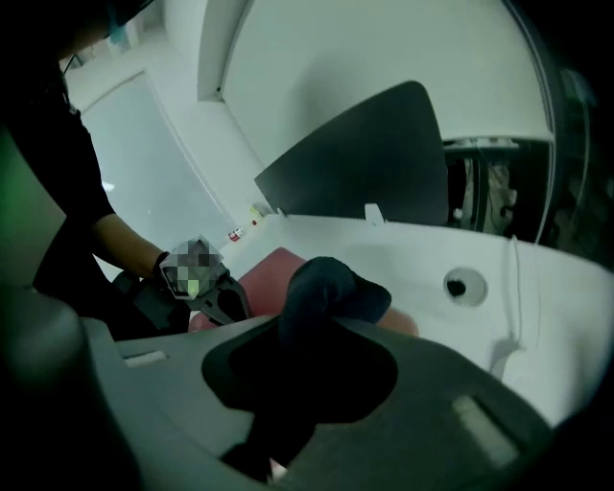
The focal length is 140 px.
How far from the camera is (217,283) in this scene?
0.231 meters

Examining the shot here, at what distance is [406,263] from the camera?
21.9cm

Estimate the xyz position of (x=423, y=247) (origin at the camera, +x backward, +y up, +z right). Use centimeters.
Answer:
(-22.0, -0.8, 21.0)

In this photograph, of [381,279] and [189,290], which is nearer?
[189,290]

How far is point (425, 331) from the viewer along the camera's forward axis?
0.419 feet

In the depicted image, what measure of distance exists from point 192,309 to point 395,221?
1.423ft

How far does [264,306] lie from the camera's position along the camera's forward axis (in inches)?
12.12

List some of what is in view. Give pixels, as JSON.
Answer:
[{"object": "cloth", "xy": [326, 293]}]

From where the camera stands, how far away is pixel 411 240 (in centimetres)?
25.0

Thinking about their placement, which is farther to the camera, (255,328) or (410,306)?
(410,306)

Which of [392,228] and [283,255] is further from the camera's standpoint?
[283,255]

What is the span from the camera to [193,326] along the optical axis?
36.5 centimetres

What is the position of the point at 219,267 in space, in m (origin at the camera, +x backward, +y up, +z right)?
(-0.222, -0.040, -0.149)

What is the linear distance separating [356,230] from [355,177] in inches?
5.40

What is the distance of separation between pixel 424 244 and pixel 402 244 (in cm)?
4.2

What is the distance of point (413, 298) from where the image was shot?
0.168 m

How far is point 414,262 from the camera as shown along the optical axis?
0.690ft

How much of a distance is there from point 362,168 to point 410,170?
0.323ft
